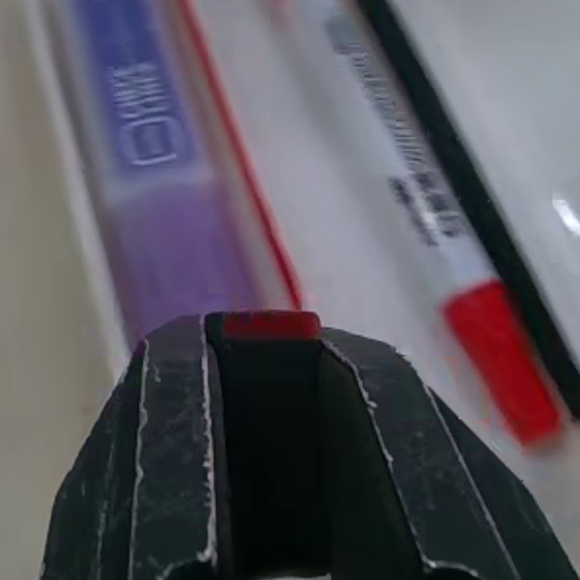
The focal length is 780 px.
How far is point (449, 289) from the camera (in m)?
0.16
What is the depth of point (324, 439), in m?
0.08
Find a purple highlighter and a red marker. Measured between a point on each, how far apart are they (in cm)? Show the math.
Purple highlighter: pixel (175, 253), depth: about 15.9 cm
Red marker: pixel (457, 271), depth: about 16.3 cm
Difference in the image plane: about 5.9 cm
Depth difference = 16.3 - 15.9 = 0.4 cm
Total distance = sqrt(difference in the image plane^2 + depth difference^2) = sqrt(5.9^2 + 0.4^2) = 5.9 cm
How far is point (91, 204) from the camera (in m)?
0.17
